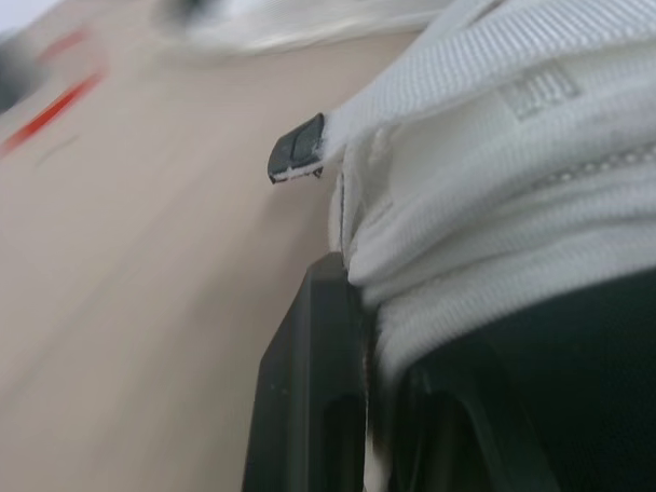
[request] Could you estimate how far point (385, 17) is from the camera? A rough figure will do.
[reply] Depth: 22 cm.
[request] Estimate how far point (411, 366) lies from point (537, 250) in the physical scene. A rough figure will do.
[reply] The distance is about 2 cm.
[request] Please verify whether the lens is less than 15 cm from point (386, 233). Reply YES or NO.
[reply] YES
